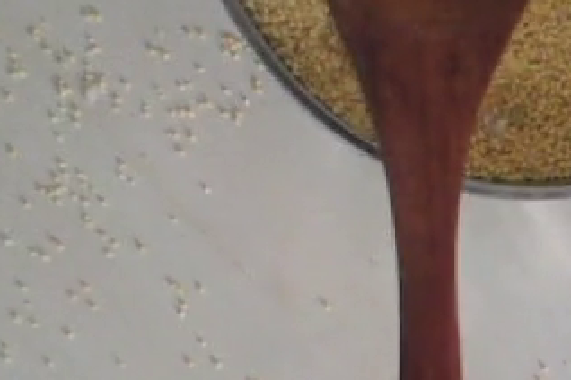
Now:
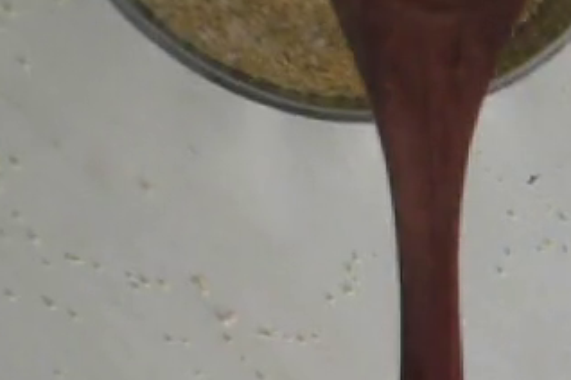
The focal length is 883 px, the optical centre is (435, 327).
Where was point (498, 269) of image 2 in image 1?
out of view
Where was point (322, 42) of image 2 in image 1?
[503, 123]
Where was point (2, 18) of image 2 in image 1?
[187, 148]
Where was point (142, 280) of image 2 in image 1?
out of view
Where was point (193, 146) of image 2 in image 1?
[370, 257]
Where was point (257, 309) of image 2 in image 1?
out of view
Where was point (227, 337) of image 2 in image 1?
out of view
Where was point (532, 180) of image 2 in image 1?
out of view
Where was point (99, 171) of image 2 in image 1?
[278, 290]
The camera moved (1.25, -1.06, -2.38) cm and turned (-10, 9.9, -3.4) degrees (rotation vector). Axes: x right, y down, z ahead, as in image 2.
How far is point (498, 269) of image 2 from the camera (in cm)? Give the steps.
Match in image 1: out of view, so can't triangulate
Depth by eye ≈ 28.1 cm
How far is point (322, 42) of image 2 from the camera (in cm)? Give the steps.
Match in image 1: (503, 123)
Lens distortion: small
Corrected for the turn = (503, 123) rotated by (10, -9.9, 3.4) degrees = (367, -48)
Parallax in y = -48 - 42 = -90 px
Pixels from centre = -48 - 327 = -375 px
Depth = (focal length * move down - pixels from centre * move ahead) / parallax = (883 * (-1.06) - (-375) * (-2.38)) / (-90) = (-935.98 - 892.5) / (-90) = -1828.48 / (-90) = 20.3 cm
